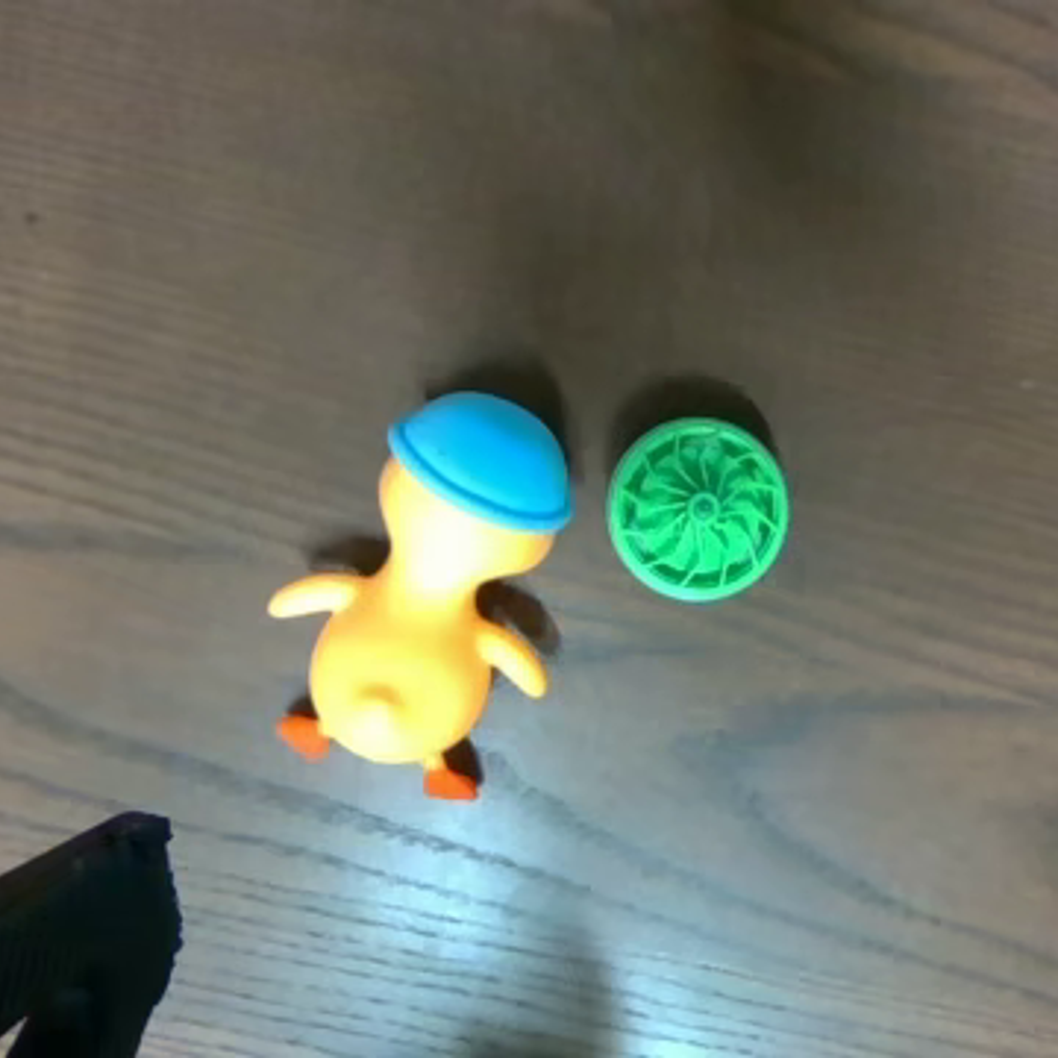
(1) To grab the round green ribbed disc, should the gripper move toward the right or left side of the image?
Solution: right
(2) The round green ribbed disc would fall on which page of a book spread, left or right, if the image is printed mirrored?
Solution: left
